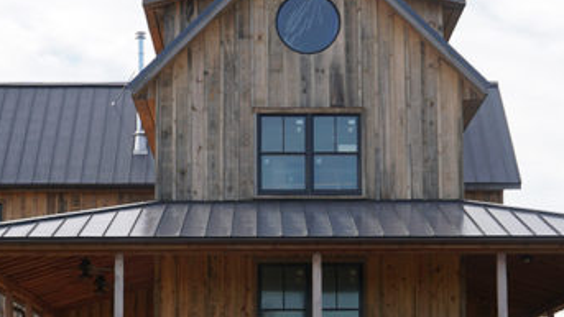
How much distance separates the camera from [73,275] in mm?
25752

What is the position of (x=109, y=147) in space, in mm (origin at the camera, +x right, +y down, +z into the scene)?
(-4288, -286, 34360)

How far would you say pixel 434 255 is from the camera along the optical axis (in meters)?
23.6

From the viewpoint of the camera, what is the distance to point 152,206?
77.9ft

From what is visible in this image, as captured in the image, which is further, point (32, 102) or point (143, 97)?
point (32, 102)

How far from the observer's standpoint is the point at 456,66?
24.4 meters

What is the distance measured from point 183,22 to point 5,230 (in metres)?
6.52

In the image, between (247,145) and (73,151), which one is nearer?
(247,145)

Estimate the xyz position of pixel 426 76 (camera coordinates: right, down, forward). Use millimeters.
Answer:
(2573, -1462, 24630)

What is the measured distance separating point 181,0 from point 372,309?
23.6 feet

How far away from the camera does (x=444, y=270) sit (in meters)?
23.6

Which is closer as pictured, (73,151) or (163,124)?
(163,124)

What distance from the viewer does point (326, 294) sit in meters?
23.3

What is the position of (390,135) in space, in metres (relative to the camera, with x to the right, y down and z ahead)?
(1.91, -0.41, 24.42)

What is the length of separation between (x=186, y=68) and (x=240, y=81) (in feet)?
3.26

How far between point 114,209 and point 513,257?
684 cm

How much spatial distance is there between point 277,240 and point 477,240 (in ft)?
10.2

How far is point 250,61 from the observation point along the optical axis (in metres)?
24.6

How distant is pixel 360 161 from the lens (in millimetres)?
24334

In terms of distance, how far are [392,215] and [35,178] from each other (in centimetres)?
1292

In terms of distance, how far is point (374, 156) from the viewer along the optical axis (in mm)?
24336
